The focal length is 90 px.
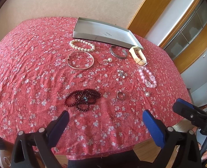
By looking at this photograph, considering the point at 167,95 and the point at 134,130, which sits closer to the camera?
the point at 134,130

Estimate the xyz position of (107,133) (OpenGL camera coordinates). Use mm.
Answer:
(7, -95, -150)

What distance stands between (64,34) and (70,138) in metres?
0.32

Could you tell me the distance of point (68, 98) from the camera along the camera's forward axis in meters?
0.16

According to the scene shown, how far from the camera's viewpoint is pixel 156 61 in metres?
0.40

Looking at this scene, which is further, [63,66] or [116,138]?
[63,66]

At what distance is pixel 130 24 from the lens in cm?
46.3

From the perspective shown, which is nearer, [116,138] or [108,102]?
[116,138]

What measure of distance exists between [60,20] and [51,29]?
133mm

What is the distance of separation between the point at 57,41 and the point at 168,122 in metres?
0.46

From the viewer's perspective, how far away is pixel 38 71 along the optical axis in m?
0.17

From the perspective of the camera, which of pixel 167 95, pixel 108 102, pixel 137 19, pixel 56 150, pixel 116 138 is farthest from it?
pixel 137 19

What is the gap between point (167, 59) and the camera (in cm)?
52.2

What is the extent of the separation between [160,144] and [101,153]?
0.391ft

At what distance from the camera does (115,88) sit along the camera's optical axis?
212 millimetres

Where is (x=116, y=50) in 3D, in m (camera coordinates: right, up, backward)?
(0.050, 0.127, -0.309)

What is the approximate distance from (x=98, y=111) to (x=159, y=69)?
358 mm

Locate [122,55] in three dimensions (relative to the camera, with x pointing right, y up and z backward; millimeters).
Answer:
(70, 103, -302)

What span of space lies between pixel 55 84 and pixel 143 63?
29.1 centimetres

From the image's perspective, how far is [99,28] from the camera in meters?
0.37

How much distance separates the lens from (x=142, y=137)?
0.538ft

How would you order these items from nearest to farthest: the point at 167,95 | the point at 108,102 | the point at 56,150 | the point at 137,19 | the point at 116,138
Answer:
1. the point at 56,150
2. the point at 116,138
3. the point at 108,102
4. the point at 167,95
5. the point at 137,19

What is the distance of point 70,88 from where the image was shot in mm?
175
